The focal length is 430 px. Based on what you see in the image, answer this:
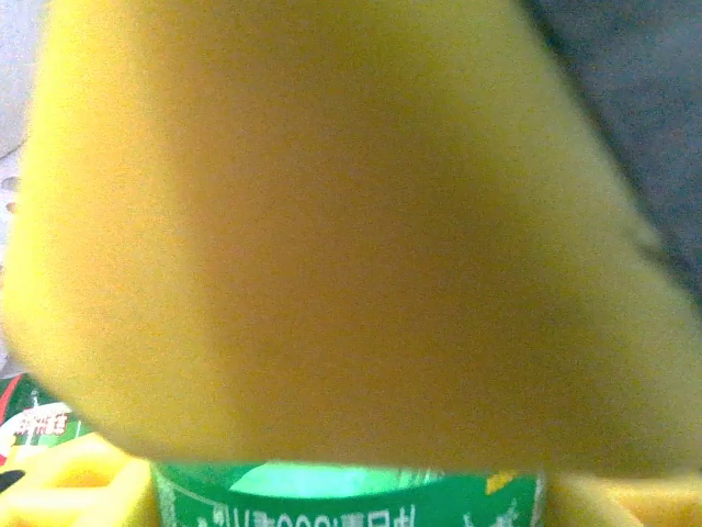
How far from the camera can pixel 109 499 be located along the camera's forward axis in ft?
0.194

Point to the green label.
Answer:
[341, 504]
